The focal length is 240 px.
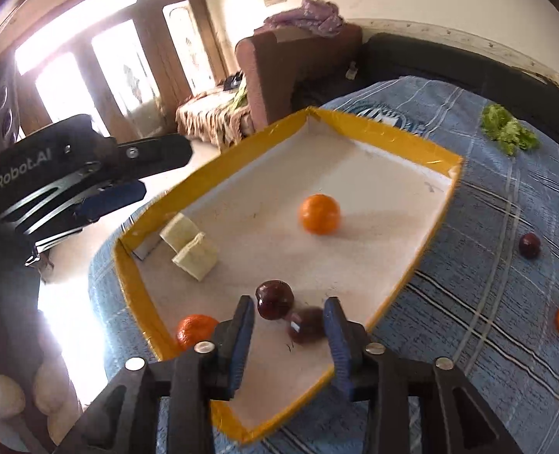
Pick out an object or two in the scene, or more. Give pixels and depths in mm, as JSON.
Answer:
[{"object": "blue tablecloth", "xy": [484, 284], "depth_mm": 139}]

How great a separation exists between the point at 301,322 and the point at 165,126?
122.11 inches

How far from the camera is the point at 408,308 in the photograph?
5.82 inches

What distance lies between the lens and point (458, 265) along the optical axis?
158 mm

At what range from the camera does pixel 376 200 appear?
22.0 centimetres

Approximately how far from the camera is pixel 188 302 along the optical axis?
0.183 meters

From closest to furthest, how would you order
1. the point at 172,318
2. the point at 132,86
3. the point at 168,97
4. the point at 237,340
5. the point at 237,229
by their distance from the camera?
the point at 237,340 < the point at 172,318 < the point at 237,229 < the point at 132,86 < the point at 168,97

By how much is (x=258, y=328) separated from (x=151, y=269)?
13.5cm

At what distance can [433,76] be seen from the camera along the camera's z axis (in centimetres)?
94.6

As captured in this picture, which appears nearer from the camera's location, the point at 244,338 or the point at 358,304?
the point at 244,338

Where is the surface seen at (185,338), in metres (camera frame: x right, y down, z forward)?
(-0.063, 0.073, 0.135)

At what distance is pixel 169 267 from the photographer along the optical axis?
0.697ft

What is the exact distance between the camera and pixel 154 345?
0.412 feet

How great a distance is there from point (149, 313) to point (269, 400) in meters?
0.112

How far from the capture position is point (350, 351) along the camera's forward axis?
0.070 m

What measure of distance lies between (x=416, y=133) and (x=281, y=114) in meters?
1.153

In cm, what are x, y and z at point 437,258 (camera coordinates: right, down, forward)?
(13.3, 2.5, 16.7)
